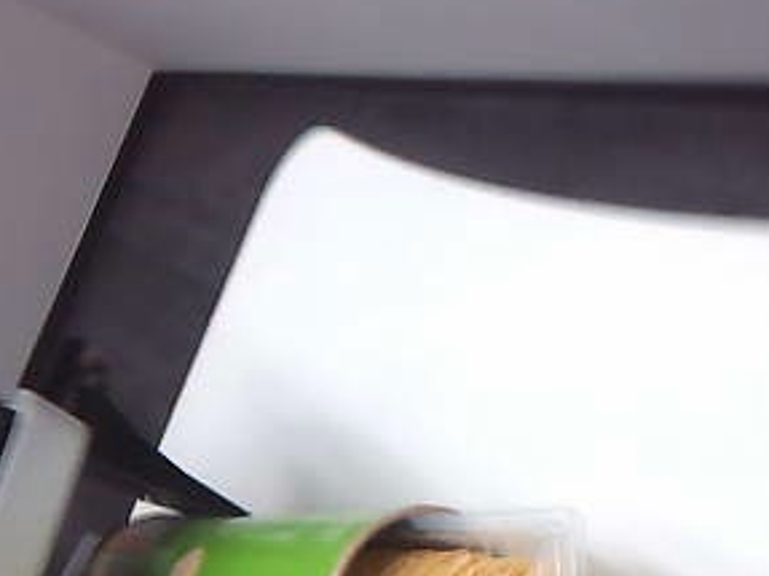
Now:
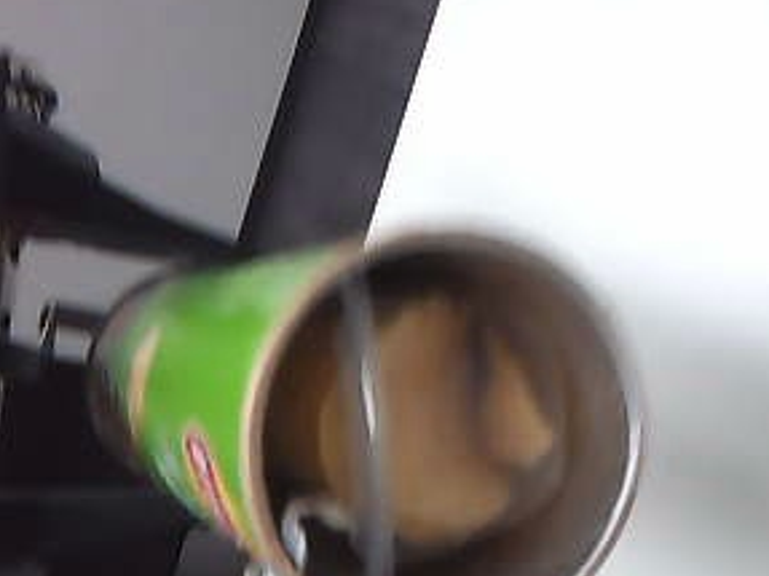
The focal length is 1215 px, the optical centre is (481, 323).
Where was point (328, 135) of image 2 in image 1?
[111, 319]
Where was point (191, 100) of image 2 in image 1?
out of view
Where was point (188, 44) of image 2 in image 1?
out of view
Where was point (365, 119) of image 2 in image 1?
[152, 307]
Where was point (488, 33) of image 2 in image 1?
[292, 282]
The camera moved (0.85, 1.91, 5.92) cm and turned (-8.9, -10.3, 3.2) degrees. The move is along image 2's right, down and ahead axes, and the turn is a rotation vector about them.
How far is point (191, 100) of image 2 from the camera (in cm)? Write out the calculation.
Match in image 1: out of view, so can't triangulate
Depth ≈ 307.9 cm
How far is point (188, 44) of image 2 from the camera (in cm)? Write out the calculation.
Match in image 1: out of view, so can't triangulate
Depth ≈ 303.9 cm
